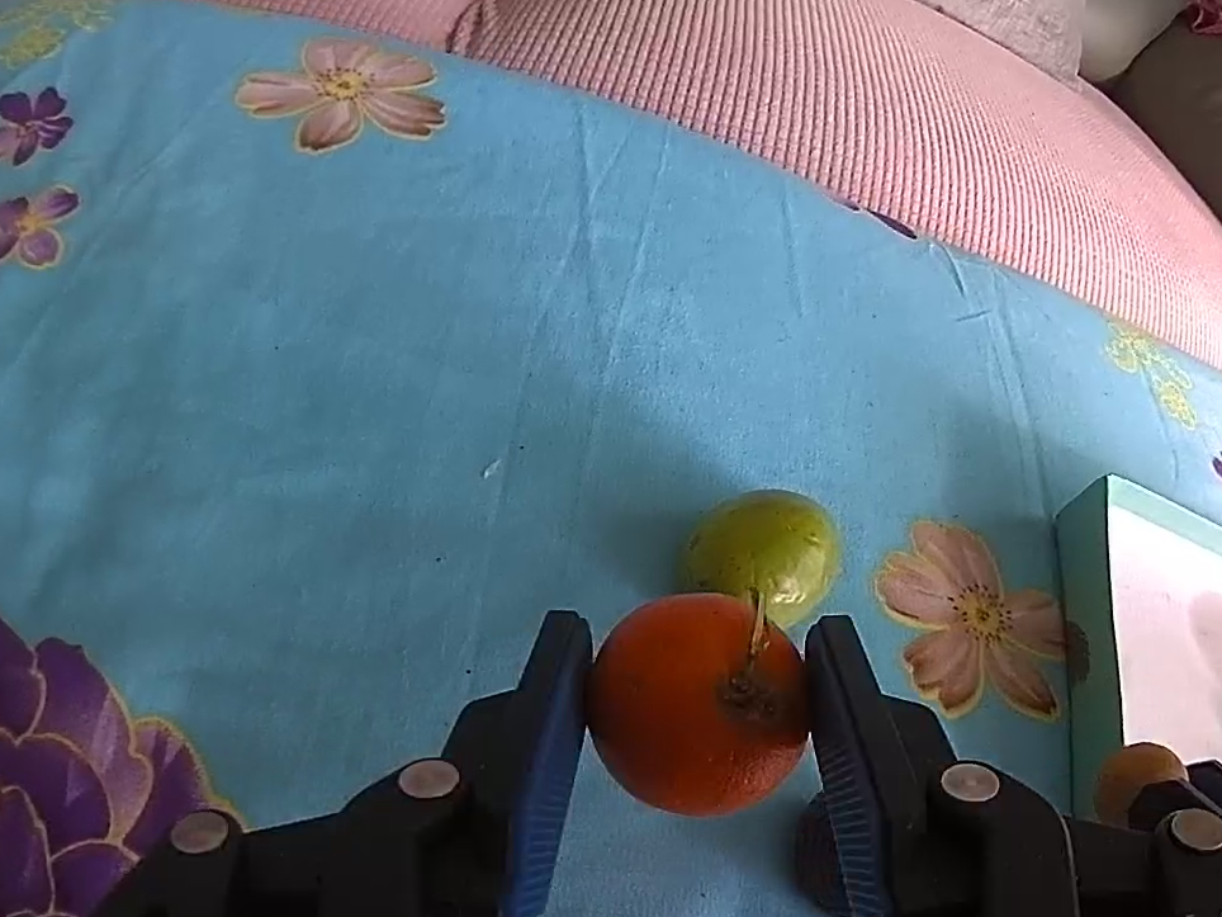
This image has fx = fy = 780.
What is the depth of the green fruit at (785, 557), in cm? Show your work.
Physical size ≈ 3.9 cm
Opposite edges: (702, 520), (834, 580)
Apparent size = √((834 − 702)² + (580 − 520)²) = 145 px
Distance from the camera = focal length × physical size / apparent size = 780 × 3.9 / 145 = 21.0 cm
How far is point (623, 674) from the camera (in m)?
0.11
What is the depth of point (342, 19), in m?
0.35
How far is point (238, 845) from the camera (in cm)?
6.5
